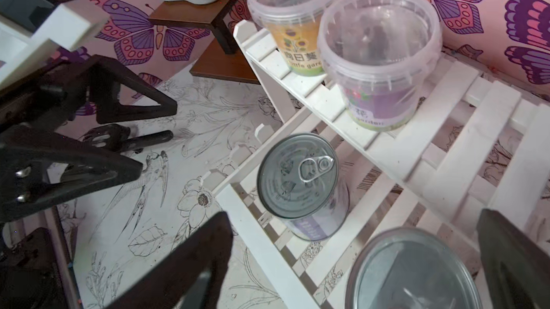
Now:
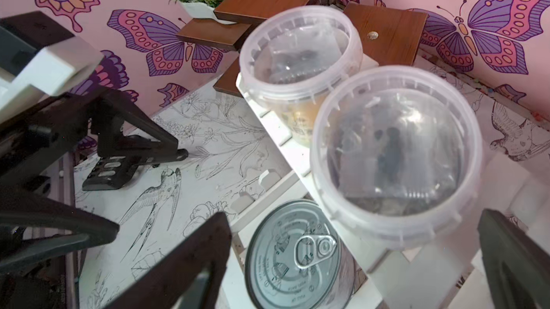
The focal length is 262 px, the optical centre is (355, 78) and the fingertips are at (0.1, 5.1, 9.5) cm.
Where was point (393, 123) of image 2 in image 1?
[377, 24]
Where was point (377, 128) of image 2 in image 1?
[365, 28]
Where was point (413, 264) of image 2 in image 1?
[397, 138]
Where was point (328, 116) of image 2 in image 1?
[327, 26]
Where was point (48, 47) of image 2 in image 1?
[64, 3]
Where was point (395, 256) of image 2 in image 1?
[384, 136]
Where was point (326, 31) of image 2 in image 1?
out of view
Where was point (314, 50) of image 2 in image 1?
out of view
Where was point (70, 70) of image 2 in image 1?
[87, 25]
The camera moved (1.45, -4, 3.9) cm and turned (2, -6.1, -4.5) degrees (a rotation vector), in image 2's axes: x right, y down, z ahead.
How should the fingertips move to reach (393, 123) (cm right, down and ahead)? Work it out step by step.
In image 1: (377, 24)
Lens distortion: small, but non-square pixels can throw off triangulation
Depth ≈ 11.1 cm
Right of the camera = (x − centre x) × depth ÷ focal length = (393 − 355) × 11.1 ÷ 262 = 1.6 cm
Down from the camera = (y − centre y) × depth ÷ focal length = (123 − 78) × 11.1 ÷ 262 = 1.9 cm
Offset = (right, down, depth) − fingertips = (1.6, 1.9, 11.1) − (0.1, 5.1, 9.5) = (1.5, -3.2, 1.6) cm
Between the fingers? no
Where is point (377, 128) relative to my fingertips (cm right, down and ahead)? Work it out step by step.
In image 1: (365, 28)
Lens distortion: small
Without the rotation = (365, 28) rotated by (-2, 6.1, 4.5) degrees = (397, 39)
Disparity in y = 39 − 128 = -89 px
Pixels from centre = 39 − 78 = -39 px
Depth = (focal length × move down − pixels from centre × move ahead) ÷ disparity = (262 × (-4) − (-39) × 3.9) ÷ (-89) = (-1048 − (-152.1)) ÷ (-89) = -895.9 ÷ (-89) = 10.1 cm
Right of the camera = (x − centre x) × depth ÷ focal length = (377 − 355) × 10.1 ÷ 262 = 0.8 cm
Down from the camera = (y − centre y) × depth ÷ focal length = (128 − 78) × 10.1 ÷ 262 = 1.9 cm
Offset = (right, down, depth) − fingertips = (0.8, 1.9, 10.1) − (0.1, 5.1, 9.5) = (0.7, -3.2, 0.6) cm
Between the fingers? no
